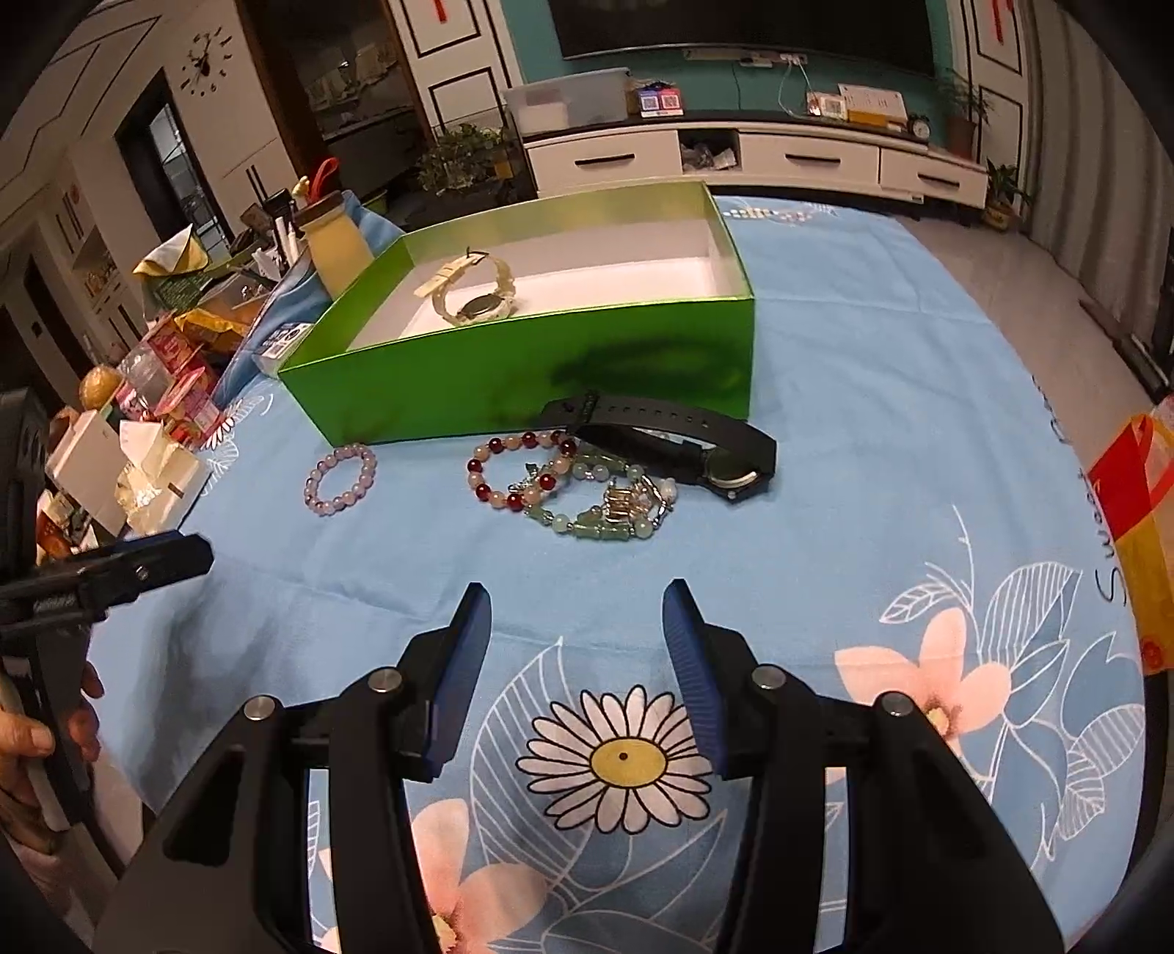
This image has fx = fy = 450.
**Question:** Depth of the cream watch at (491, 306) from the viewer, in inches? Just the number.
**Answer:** 12.7

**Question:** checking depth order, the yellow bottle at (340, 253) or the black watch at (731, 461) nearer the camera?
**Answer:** black watch

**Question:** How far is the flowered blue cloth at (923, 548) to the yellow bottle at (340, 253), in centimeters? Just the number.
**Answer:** 57.0

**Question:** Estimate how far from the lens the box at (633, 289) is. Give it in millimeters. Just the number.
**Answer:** 327

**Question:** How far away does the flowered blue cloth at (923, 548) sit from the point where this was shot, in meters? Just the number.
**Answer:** 0.158

